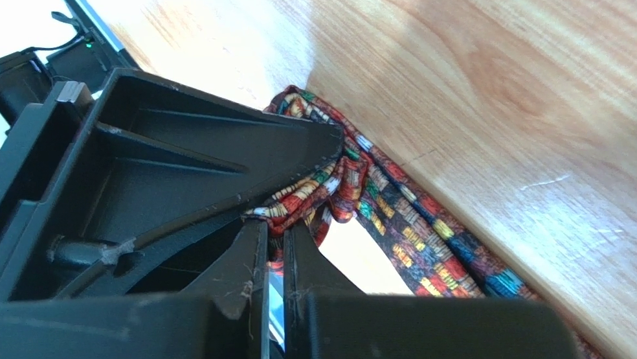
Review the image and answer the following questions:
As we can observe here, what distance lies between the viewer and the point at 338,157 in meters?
0.141

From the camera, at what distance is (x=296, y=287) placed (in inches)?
3.22

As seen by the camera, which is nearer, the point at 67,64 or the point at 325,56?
the point at 325,56

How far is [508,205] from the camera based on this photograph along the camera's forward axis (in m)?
0.109

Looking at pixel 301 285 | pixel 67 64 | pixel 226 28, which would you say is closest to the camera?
pixel 301 285

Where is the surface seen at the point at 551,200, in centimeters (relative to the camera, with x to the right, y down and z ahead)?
(5.1, 0.5, 9.7)

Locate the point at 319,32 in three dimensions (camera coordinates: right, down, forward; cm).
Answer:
(0.0, -4.5, 12.9)

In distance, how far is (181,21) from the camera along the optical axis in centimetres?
22.5

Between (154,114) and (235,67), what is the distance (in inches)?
2.67

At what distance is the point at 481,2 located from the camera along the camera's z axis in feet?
0.268

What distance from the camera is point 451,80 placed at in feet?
0.325

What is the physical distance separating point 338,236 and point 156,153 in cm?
11.7

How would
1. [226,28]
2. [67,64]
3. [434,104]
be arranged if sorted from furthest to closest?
[67,64] > [226,28] > [434,104]

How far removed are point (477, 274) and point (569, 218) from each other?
3.8cm

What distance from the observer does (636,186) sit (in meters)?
0.080

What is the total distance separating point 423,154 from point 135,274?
9.0 centimetres

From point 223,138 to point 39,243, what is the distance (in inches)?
2.47

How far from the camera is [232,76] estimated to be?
0.211 metres

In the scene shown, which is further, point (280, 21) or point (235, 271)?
point (280, 21)

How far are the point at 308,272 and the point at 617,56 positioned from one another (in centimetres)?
6.6

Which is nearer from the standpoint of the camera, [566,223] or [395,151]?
[566,223]

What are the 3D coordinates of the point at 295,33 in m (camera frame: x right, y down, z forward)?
(-0.008, -0.049, 0.140)

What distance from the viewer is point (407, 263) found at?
0.145 metres
